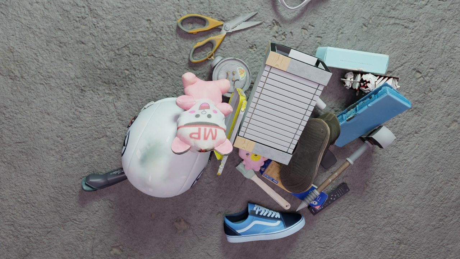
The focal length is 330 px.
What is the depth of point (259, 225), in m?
0.926
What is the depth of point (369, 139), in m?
0.889
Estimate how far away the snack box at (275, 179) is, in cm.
96.3
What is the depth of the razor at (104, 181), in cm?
92.1
